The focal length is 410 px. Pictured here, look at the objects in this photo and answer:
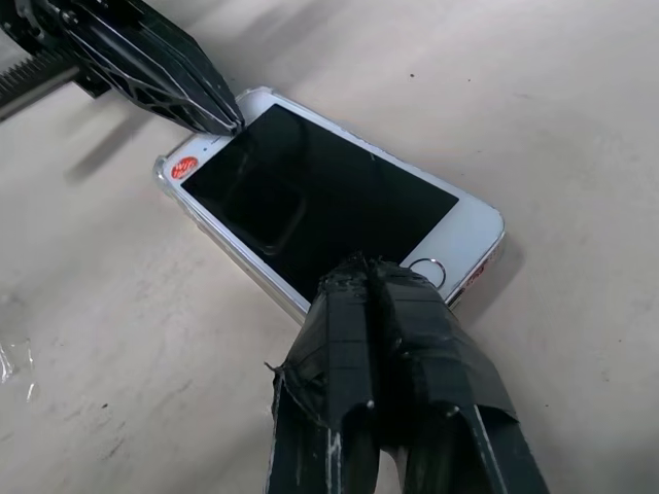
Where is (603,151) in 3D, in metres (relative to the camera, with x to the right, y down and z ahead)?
(0.088, -0.030, 0.126)

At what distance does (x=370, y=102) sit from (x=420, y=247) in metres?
0.069

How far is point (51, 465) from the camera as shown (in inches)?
4.54

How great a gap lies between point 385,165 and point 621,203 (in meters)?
0.070

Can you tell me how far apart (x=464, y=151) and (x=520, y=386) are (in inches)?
2.94

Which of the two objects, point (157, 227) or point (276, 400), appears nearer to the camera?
point (276, 400)

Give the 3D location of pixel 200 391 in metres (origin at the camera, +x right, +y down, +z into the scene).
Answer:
(-0.036, 0.041, 0.116)

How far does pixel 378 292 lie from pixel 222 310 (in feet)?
0.213

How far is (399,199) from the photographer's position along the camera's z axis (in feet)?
0.402

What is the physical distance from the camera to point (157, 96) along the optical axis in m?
0.146

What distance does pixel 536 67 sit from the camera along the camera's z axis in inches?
5.73

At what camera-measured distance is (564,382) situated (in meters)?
0.099

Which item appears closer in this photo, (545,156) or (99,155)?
(545,156)

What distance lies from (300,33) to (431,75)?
68mm

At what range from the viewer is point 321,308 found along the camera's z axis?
0.237 ft

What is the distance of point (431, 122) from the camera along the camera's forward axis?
0.468 feet

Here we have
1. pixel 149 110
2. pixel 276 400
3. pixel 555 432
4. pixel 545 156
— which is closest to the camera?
pixel 276 400

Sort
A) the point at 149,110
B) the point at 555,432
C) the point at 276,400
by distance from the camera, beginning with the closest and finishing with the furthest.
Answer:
the point at 276,400, the point at 555,432, the point at 149,110

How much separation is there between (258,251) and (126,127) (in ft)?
0.315

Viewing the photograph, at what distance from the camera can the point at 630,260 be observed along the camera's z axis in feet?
0.361

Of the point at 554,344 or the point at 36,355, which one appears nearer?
the point at 554,344

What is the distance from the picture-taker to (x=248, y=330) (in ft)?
0.398

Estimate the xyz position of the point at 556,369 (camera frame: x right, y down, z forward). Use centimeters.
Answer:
(5.8, 3.1, 10.1)
